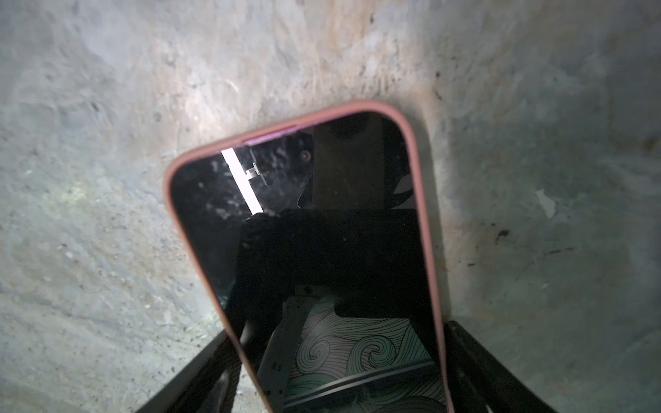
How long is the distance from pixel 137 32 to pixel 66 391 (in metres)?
0.150

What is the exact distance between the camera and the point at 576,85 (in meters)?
0.068

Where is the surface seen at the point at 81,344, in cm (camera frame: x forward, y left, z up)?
(9.9, 11.0, -5.6)

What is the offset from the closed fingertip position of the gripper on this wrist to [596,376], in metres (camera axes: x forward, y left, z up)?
(0.008, -0.114, -0.021)

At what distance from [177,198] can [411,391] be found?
0.332 feet

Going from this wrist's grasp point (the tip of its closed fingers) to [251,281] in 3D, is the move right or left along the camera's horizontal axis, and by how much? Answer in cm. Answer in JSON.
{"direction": "left", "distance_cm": 3.0}

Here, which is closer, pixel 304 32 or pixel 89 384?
pixel 304 32

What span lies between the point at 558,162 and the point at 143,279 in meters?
0.152

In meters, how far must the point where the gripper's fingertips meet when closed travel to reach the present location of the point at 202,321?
0.055

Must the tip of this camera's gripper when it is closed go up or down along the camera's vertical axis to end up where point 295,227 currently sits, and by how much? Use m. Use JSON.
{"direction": "up", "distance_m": 0.043}

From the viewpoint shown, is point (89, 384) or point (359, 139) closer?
point (359, 139)

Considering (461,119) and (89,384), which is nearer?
(461,119)

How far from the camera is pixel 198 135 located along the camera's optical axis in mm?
73

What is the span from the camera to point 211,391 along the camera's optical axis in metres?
0.069

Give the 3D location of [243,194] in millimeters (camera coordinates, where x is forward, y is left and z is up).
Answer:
(74, 31, 3)

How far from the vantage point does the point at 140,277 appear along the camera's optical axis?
8.9 cm

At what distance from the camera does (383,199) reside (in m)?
0.074

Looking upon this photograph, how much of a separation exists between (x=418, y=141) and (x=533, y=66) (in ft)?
0.119

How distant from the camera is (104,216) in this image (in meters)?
0.082

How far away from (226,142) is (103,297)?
81 millimetres

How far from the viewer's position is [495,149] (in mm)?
74

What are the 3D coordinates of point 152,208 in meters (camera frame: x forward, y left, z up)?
(0.081, 0.065, -0.002)

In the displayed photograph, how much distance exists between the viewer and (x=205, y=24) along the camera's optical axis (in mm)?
64

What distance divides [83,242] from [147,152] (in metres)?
0.044

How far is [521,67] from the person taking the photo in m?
0.067
